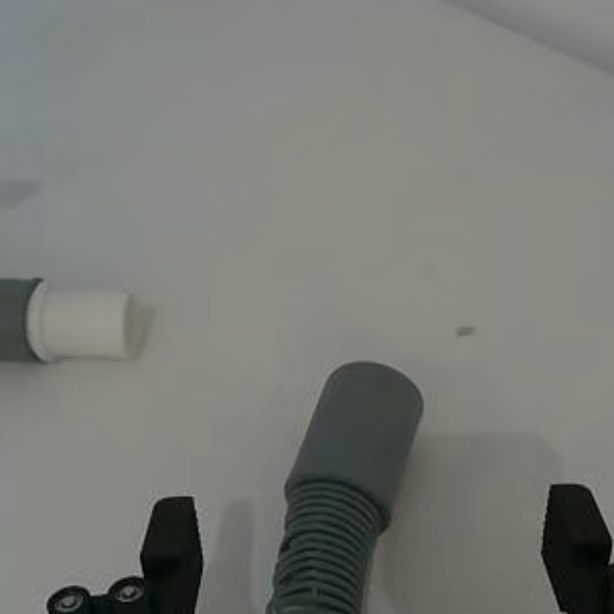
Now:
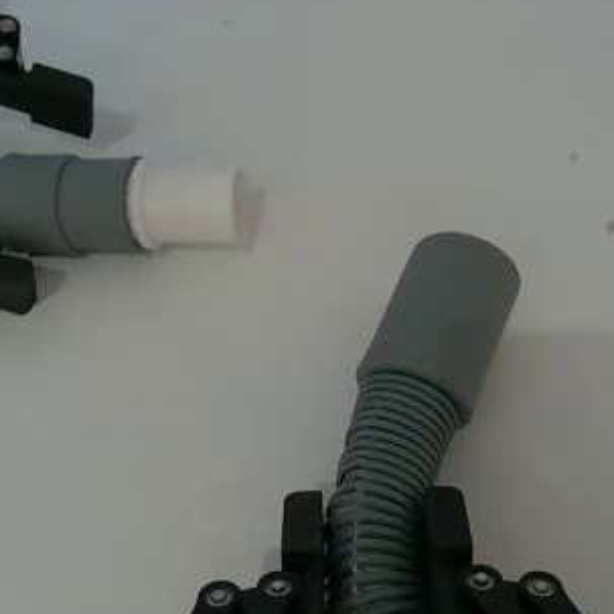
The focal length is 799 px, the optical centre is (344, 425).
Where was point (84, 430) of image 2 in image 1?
out of view
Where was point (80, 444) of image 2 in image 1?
out of view
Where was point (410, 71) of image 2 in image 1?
[284, 211]
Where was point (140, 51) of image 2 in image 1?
[45, 184]
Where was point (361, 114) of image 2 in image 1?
[241, 246]
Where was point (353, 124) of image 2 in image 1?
[234, 254]
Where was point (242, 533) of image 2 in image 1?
hidden
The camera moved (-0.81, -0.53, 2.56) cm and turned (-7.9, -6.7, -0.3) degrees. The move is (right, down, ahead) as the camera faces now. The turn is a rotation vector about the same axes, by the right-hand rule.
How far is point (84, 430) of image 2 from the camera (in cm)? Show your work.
In image 1: out of view, so can't triangulate
Depth ≈ 19.4 cm
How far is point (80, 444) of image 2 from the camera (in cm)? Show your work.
In image 1: out of view, so can't triangulate
Depth ≈ 19.2 cm
